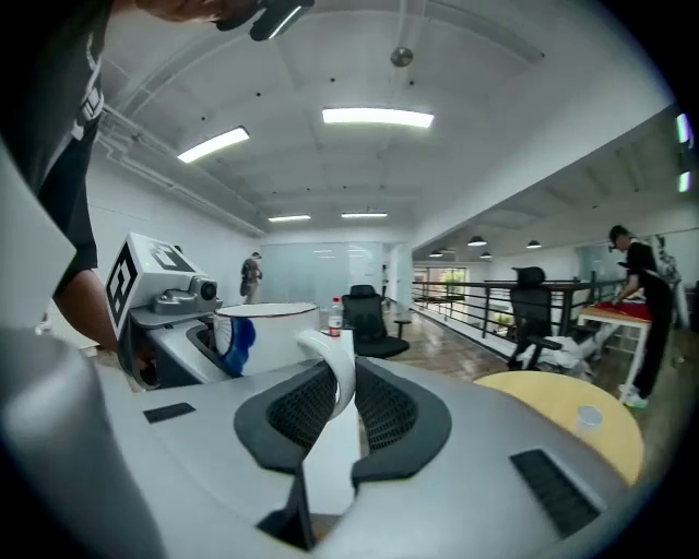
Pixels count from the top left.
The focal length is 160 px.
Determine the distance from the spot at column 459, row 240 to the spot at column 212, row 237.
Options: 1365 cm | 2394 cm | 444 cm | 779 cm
779 cm
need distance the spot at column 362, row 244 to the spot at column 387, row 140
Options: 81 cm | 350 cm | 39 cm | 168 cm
350 cm
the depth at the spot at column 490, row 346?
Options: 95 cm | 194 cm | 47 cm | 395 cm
194 cm
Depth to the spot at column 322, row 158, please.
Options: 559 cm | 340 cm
340 cm
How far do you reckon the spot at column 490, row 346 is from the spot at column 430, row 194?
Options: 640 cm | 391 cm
391 cm
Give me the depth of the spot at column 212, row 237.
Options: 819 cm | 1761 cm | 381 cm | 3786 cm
381 cm
